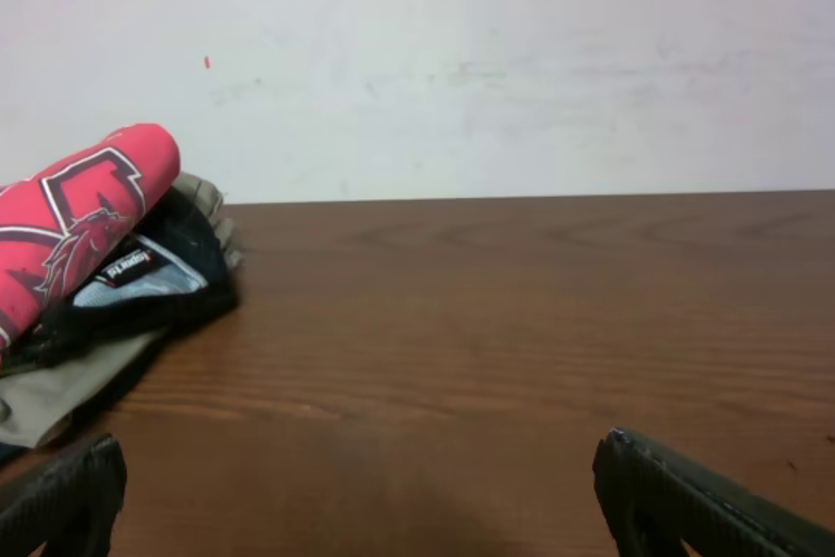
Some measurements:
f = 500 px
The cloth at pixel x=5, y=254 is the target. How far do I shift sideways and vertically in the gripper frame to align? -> 0.203 metres left, then 0.040 metres down
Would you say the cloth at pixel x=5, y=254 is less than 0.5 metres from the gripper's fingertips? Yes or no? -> yes
